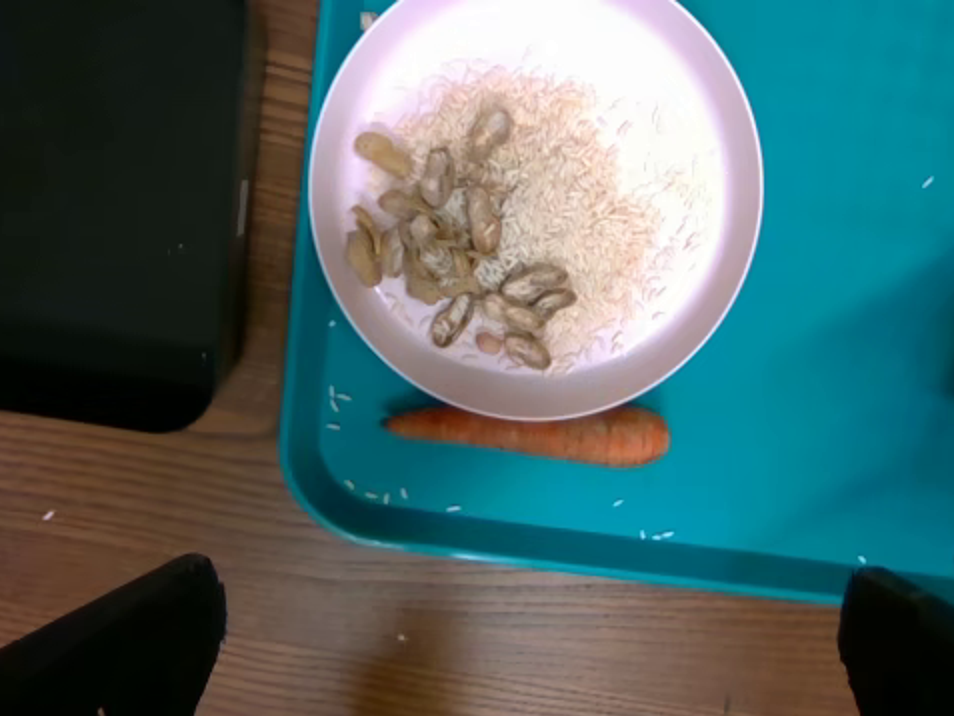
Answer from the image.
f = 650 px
For the TCP to aim directly at the white bowl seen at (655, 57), the required in-plane correction is 5.0 cm to the right and 6.7 cm up.
The carrot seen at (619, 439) lies roughly 19.8 cm from the fingertips.
For the fingertips to be even with the white bowl, the arm must advance 22.6 cm.
